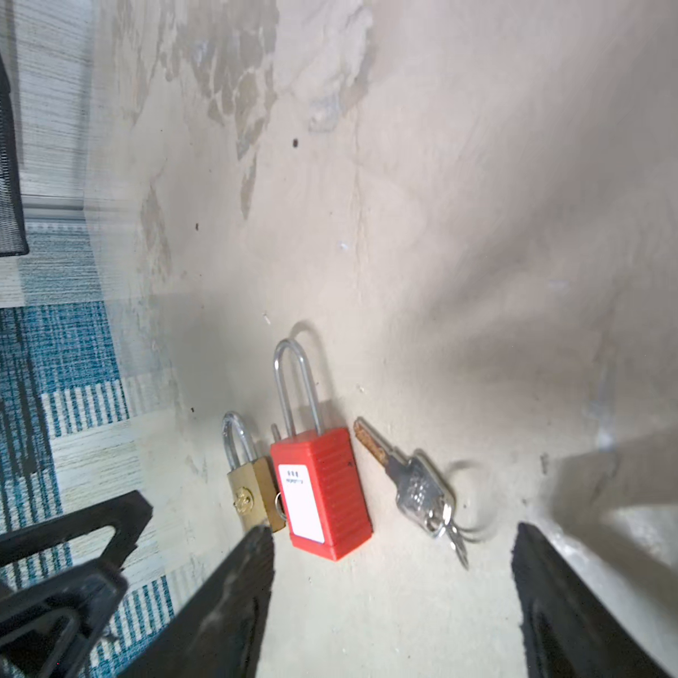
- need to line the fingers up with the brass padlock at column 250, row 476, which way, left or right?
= left
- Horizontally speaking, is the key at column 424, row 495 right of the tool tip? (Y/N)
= Y
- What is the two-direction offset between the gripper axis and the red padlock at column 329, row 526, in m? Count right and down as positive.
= [-0.024, 0.043]
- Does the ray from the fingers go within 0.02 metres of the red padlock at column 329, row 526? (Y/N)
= N
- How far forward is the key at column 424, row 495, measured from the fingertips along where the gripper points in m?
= 0.036
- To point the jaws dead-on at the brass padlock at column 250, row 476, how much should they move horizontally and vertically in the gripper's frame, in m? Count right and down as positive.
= [-0.080, 0.080]
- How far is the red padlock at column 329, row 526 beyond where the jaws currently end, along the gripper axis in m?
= 0.041
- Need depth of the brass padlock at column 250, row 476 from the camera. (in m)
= 0.220
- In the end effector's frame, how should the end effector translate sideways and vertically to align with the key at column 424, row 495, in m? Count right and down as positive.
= [0.012, 0.022]
